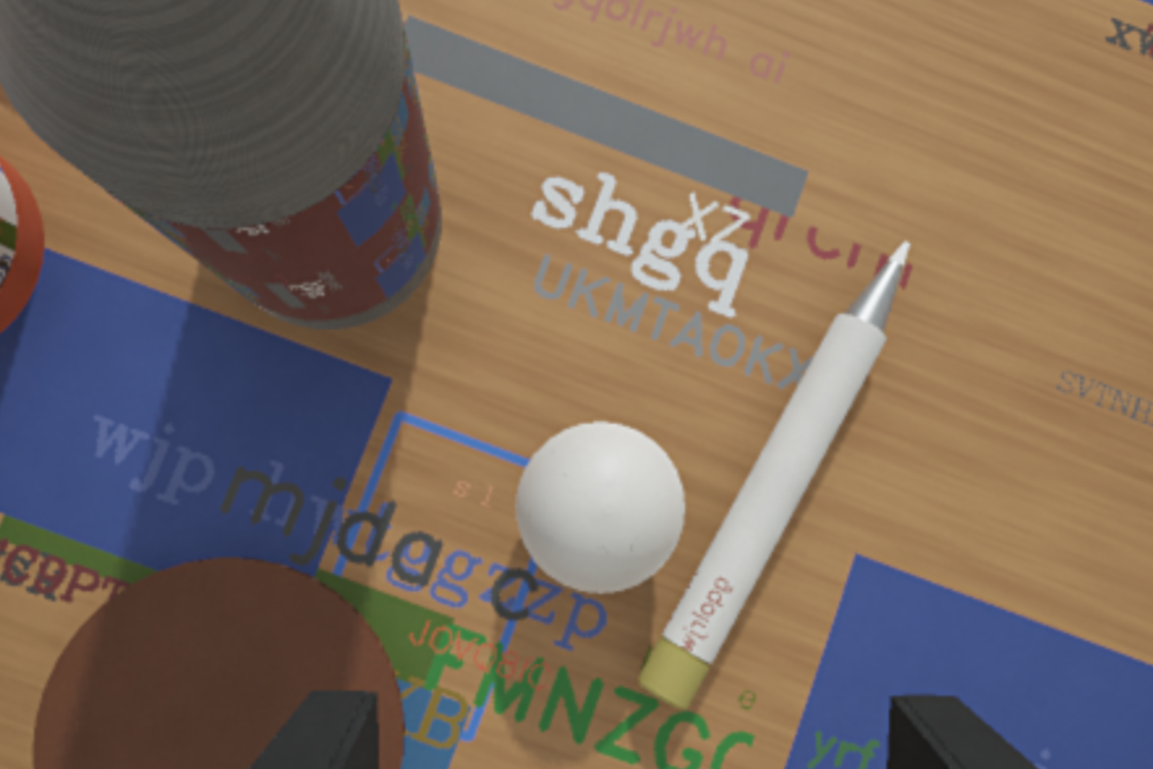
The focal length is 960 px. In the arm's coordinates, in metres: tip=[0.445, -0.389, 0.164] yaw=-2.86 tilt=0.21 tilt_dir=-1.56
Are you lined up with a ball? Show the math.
Ball: pixel (600, 508)
Going straight down, the gripper lands at: (568, 619)
Gap right in the image ≈ 0.004 m
Gap up in the image ≈ 0.030 m
Image right, in the arm's axes = (cos(yaw), sin(yaw)) = (cos(-2.86), sin(-2.86)) = (-0.961, -0.278)
Image up, in the arm's axes = (-sin(yaw), cos(yaw)) = (0.278, -0.961)
Move = gap right × image right + gap up × image up = 0.004 × (-0.961, -0.278) + 0.030 × (0.278, -0.961) = (0.004, -0.030) m
Goal = tip + move = (0.445, -0.389) + (0.004, -0.030) = (0.449, -0.419) m
Distance to move = √(0.004² + (-0.030)²) = 0.030 m
Lined up (within 0.02 m)? 0.030 ≥ 0.02, so no
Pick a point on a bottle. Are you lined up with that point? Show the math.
Bottle: pixel (226, 85)
Going straight down, the gripper lands at: (568, 619)
Gap right in the image ≈ -0.057 m
Gap up in the image ≈ 0.089 m
Image right, in the arm's axes = (cos(yaw), sin(yaw)) = (cos(-2.86), sin(-2.86)) = (-0.961, -0.278)
Image up, in the arm's axes = (-sin(yaw), cos(yaw)) = (0.278, -0.961)
Move = gap right × image right + gap up × image up = -0.057 × (-0.961, -0.278) + 0.089 × (0.278, -0.961) = (0.080, -0.070) m
Goal = tip + move = (0.445, -0.389) + (0.080, -0.070) = (0.525, -0.459) m
Distance to move = √(0.080² + (-0.070)²) = 0.106 m
Lined up (within 0.02 m)? 0.106 ≥ 0.02, so no
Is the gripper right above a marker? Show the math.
Marker: pixel (772, 493)
Going straight down, the gripper lands at: (568, 619)
Gap right in the image ≈ 0.053 m
Gap up in the image ≈ 0.035 m
Image right, in the arm's axes = (cos(yaw), sin(yaw)) = (cos(-2.86), sin(-2.86)) = (-0.961, -0.278)
Image up, in the arm's axes = (-sin(yaw), cos(yaw)) = (0.278, -0.961)
Move = gap right × image right + gap up × image up = 0.053 × (-0.961, -0.278) + 0.035 × (0.278, -0.961) = (-0.041, -0.048) m
Goal = tip + move = (0.445, -0.389) + (-0.041, -0.048) = (0.404, -0.437) m
Distance to move = √((-0.041)² + (-0.048)²) = 0.063 m
Lined up (within 0.02 m)? 0.063 ≥ 0.02, so no
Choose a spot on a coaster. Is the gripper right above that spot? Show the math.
Coaster: pixel (200, 689)
Going straight down, the gripper lands at: (568, 619)
Gap right in the image ≈ -0.097 m
Gap up in the image ≈ -0.018 m
Image right, in the arm's axes = (cos(yaw), sin(yaw)) = (cos(-2.86), sin(-2.86)) = (-0.961, -0.278)
Image up, in the arm's axes = (-sin(yaw), cos(yaw)) = (0.278, -0.961)
Move = gap right × image right + gap up × image up = -0.097 × (-0.961, -0.278) + (-0.018) × (0.278, -0.961) = (0.088, 0.044) m
Goal = tip + move = (0.445, -0.389) + (0.088, 0.044) = (0.533, -0.345) m
Distance to move = √(0.088² + 0.044²) = 0.098 m
Lined up (within 0.02 m)? 0.098 ≥ 0.02, so no
